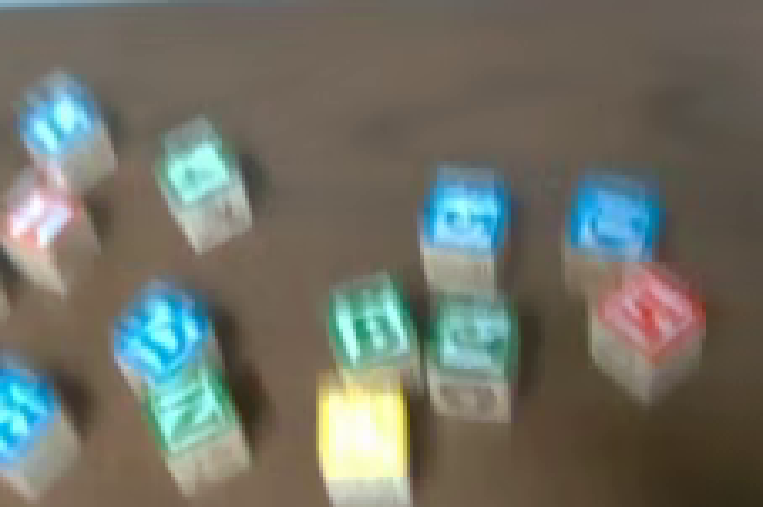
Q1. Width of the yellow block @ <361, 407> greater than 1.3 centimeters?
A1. Yes.

